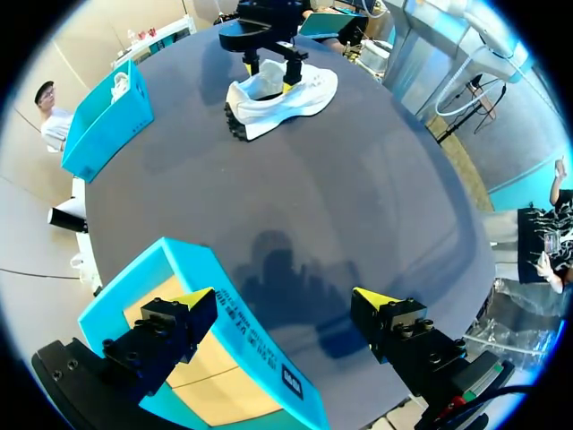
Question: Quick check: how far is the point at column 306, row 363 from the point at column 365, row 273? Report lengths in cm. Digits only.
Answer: 20.1

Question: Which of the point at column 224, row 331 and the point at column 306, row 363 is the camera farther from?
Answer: point at column 306, row 363

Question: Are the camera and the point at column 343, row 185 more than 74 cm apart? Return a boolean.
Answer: False

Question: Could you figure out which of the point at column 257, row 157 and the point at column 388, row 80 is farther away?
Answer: point at column 388, row 80

